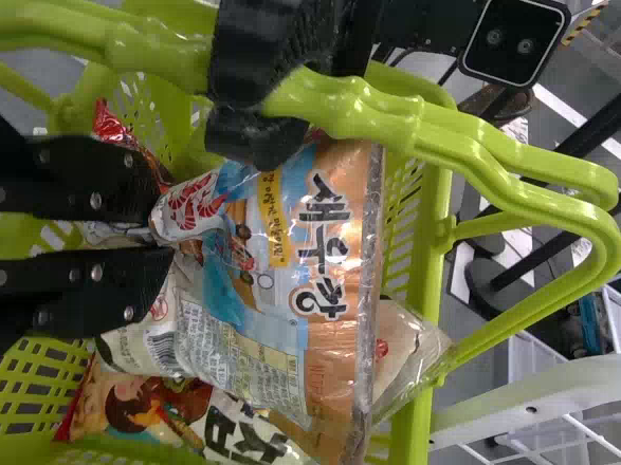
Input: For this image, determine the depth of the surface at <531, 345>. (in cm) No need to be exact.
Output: 177 centimetres.
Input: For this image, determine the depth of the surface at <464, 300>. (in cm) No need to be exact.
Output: 192 centimetres.
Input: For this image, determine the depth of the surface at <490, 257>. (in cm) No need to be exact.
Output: 216 centimetres.
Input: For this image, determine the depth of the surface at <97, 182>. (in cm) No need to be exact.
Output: 14 centimetres.
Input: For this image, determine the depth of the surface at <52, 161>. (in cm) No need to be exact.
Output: 12 centimetres.
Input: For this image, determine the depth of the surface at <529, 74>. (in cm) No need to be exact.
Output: 24 centimetres.
